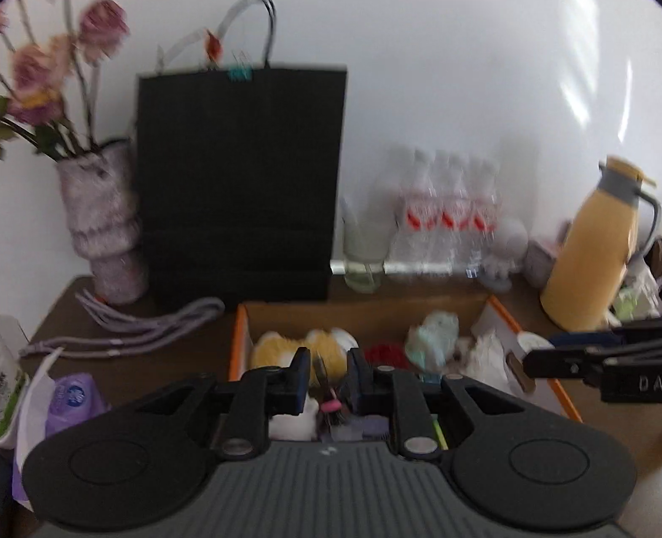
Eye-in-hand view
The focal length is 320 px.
Q1. Does the spot at (549, 179) fall at a range of less than 20 centimeters from the camera?
A: No
B: Yes
A1. A

Q2. Does the spot at (463, 405) fall at a range of less than 3 centimeters from the camera?
A: Yes
B: No
A2. B

Q3. Does the spot at (106, 132) fall at a range of less than 58 centimeters from the camera?
A: Yes
B: No
A3. A

Q4. Does the spot at (507, 410) fall at a range of less than 4 centimeters from the camera?
A: No
B: Yes
A4. A

Q5. Does the spot at (592, 270) fall at a range of less than 20 centimeters from the camera?
A: Yes
B: No
A5. B

